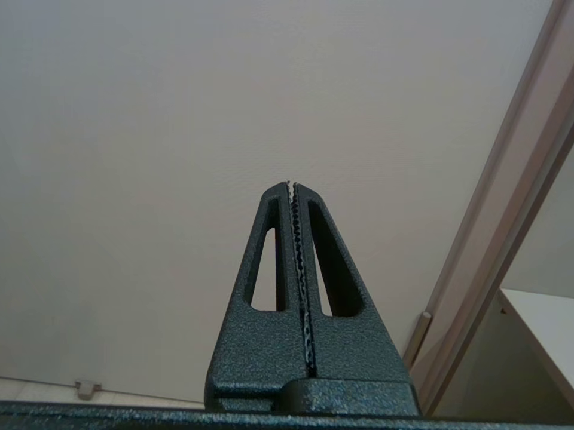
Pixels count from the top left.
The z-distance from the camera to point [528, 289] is 636 millimetres.
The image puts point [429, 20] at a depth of 445 millimetres.
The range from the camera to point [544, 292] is 639 millimetres.
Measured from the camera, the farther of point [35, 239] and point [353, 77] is point [35, 239].
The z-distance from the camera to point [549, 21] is 462 millimetres.
